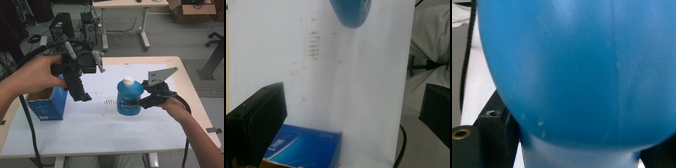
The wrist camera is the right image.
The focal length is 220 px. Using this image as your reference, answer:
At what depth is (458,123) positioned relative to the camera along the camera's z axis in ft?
3.51

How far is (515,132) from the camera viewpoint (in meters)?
0.08

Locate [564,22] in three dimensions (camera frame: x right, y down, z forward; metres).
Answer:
(0.000, -0.012, 0.042)

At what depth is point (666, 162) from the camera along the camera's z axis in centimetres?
7.6

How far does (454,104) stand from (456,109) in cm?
4.1

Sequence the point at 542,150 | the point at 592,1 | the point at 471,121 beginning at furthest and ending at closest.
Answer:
the point at 471,121 > the point at 542,150 > the point at 592,1

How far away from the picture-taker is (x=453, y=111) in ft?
3.66

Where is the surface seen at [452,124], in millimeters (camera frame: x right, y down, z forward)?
(-561, 204, 1062)

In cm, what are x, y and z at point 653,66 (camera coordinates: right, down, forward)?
(1.9, -0.4, 4.6)

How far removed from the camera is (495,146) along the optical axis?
7.2 centimetres

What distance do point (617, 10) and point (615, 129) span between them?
26 millimetres

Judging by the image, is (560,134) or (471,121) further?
(471,121)

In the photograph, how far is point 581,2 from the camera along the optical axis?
0.137ft

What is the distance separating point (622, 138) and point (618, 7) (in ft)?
0.10

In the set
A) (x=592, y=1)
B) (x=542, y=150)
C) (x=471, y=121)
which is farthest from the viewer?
(x=471, y=121)

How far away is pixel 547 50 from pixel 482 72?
39.1 centimetres

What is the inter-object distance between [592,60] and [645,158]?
2.23 inches

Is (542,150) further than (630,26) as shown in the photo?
Yes

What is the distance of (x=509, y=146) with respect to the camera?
7.4 cm

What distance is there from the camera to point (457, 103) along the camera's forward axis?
115.6cm

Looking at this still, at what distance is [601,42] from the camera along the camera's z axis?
44mm

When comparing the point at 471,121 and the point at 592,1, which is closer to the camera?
the point at 592,1

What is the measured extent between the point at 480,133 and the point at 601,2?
5.3 centimetres
